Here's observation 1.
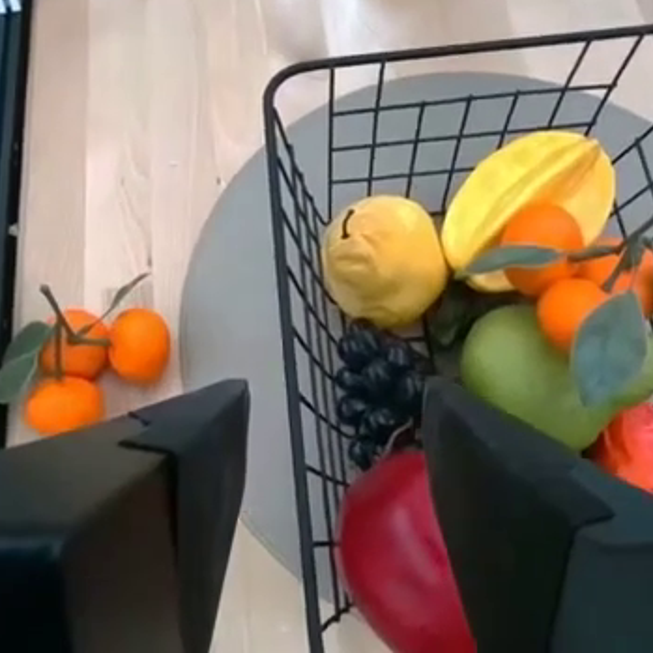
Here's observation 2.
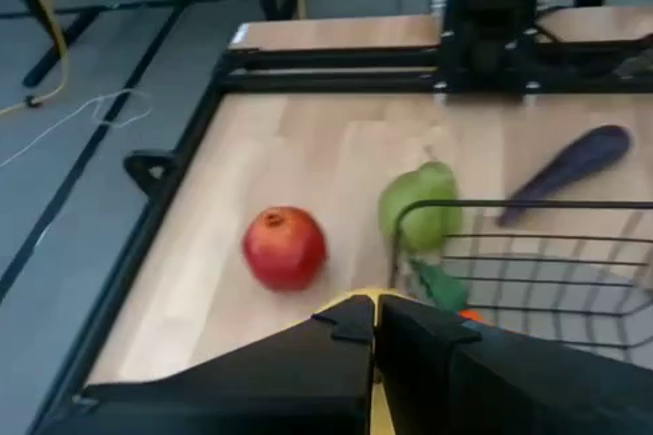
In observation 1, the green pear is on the right.
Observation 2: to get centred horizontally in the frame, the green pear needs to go left.
